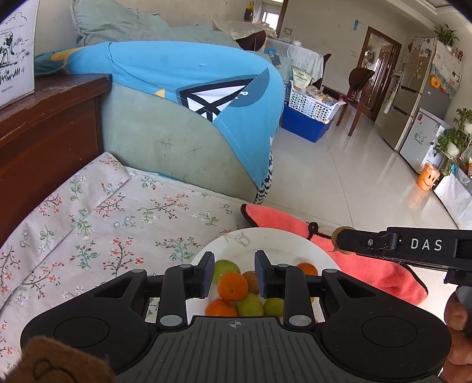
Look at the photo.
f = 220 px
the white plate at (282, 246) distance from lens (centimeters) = 28.9
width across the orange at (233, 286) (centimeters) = 3.0
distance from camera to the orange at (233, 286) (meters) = 0.201
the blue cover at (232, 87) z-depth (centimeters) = 27.8
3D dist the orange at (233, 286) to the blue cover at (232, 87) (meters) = 0.255
